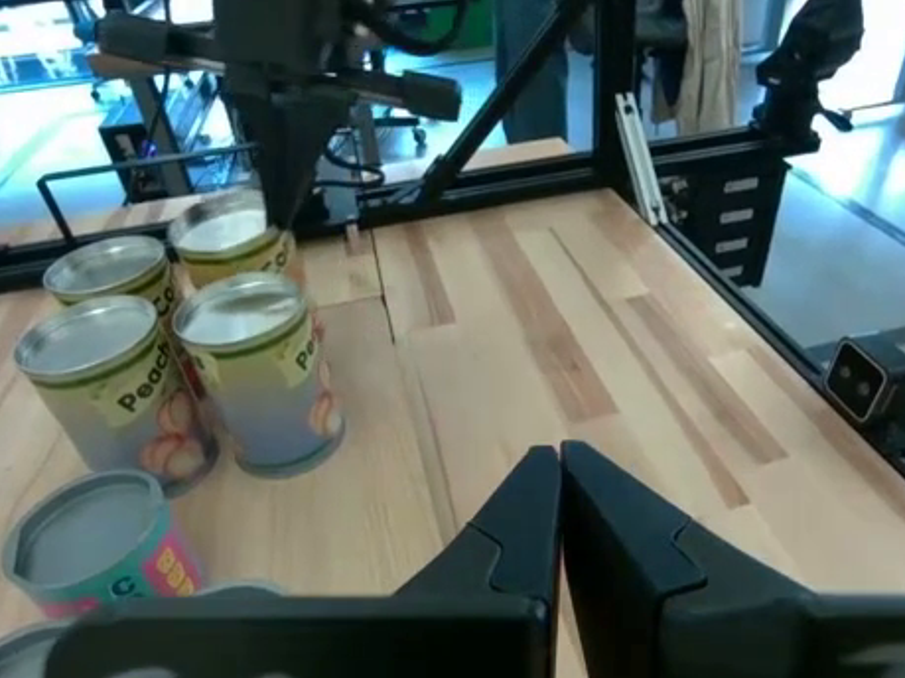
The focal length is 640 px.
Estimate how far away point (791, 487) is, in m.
0.396
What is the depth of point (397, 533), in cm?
33.5
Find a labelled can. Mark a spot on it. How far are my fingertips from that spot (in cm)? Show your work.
Where the fingertips would meet: pixel (554, 471), depth ≈ 11.0 cm
Labelled can: pixel (97, 351), depth ≈ 31.5 cm
Forward = object depth - fingertip depth = 31.5 - 11.0 = 20.5 cm
Right of the fingertips ≈ -20.8 cm
Down from the fingertips ≈ -2.3 cm
Straight-line distance = sqrt(forward^2 + right^2 + down^2) = sqrt(20.5^2 + (-20.8)^2 + (-2.3)^2) = 29.3 cm
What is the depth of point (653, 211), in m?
0.688
